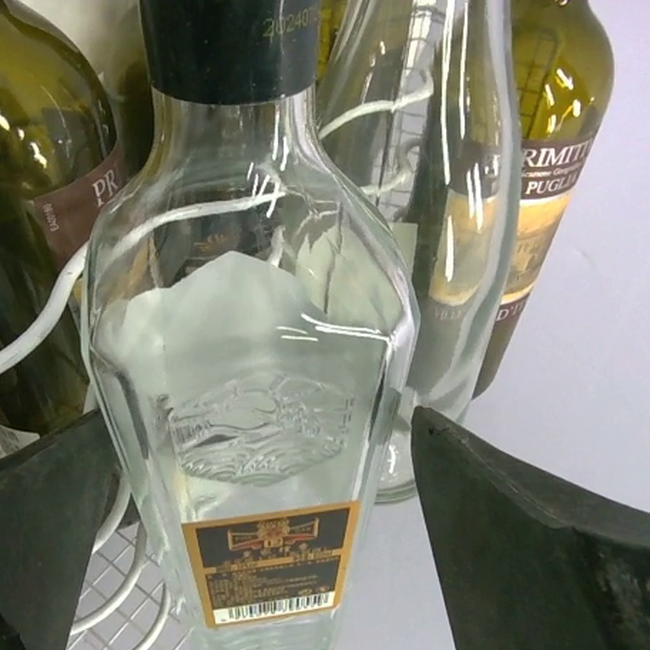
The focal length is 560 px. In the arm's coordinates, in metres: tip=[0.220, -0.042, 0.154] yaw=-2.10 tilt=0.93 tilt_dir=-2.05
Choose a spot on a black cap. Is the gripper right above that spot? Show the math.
Black cap: at (231, 46)
Going straight down, the gripper lands at: (254, 410)
Gap right in the picture ≈ 0.006 m, ignoring height (the point only appears left of the landing spot because of the viewpoint)
Gap up in the picture ≈ 0.089 m
Picture right, in the arm's axes = (cos(yaw), sin(yaw)) = (cos(-2.10), sin(-2.10)) = (-0.505, -0.863)
Picture up, in the arm's axes = (-sin(yaw), cos(yaw)) = (0.863, -0.505)
Move = gap right * picture right + gap up * picture up = 0.006 * (-0.505, -0.863) + 0.089 * (0.863, -0.505) = (0.074, -0.050) m
New position = tip + move = (0.220, -0.042) + (0.074, -0.050) = (0.294, -0.092) m
Length of the move = sqrt(0.074^2 + (-0.050)^2) = 0.089 m
Lined up (within 0.02 m)? 0.089 >= 0.02, so no
